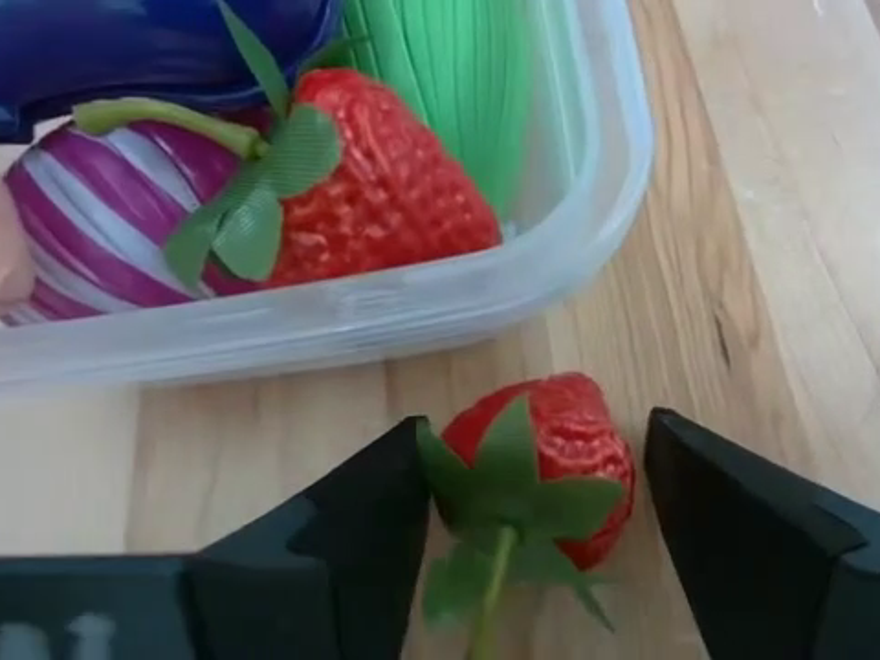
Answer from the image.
[request] Is it wrong to say that the small red strawberry seen at (395, 211) sits right of the red toy strawberry seen at (530, 459) from the camera's point of view?
[reply] yes
[request] If a scanner bar swept this photo starting at its right side, which would it pass over later, the small red strawberry seen at (395, 211) or the red toy strawberry seen at (530, 459)?
[reply] the small red strawberry
[request] If a scanner read this picture from top to bottom, which of the red toy strawberry seen at (530, 459) or the small red strawberry seen at (395, 211) would get scanned first?
[reply] the small red strawberry
